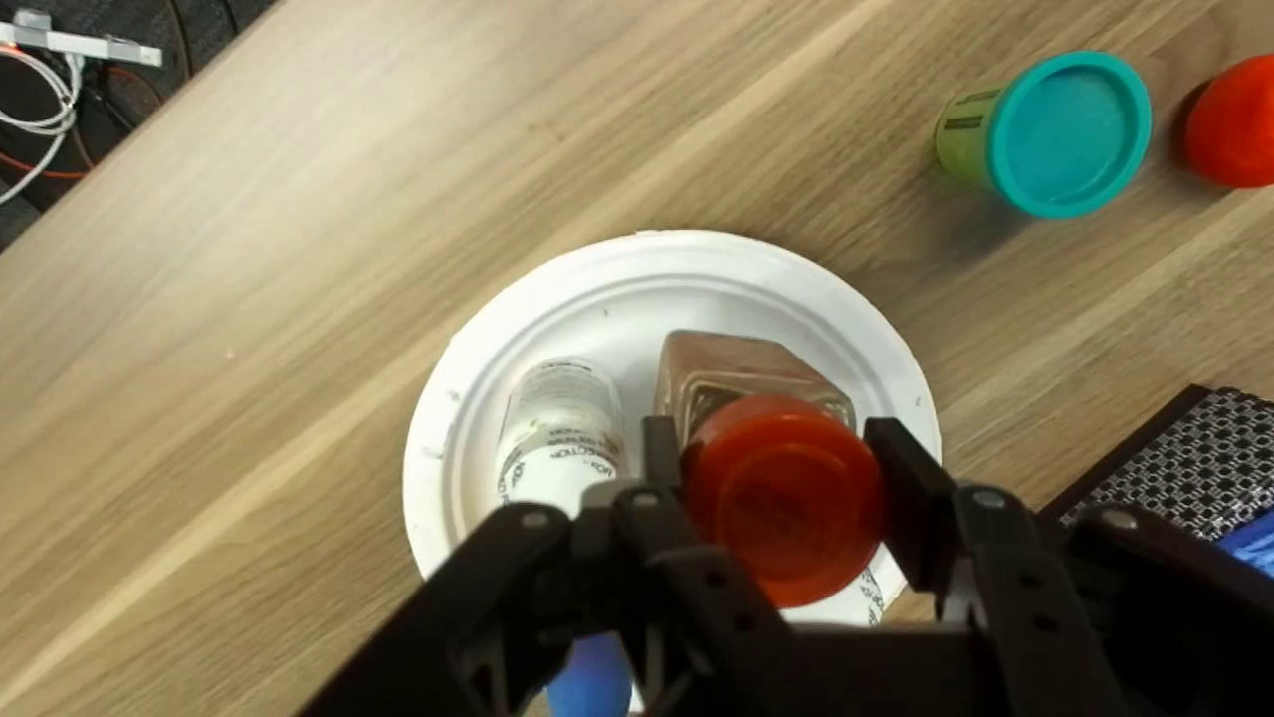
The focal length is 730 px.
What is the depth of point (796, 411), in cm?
15.0
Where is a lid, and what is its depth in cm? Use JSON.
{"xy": [785, 503], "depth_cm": 14.9}
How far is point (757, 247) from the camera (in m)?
0.267
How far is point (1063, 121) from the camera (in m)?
0.231
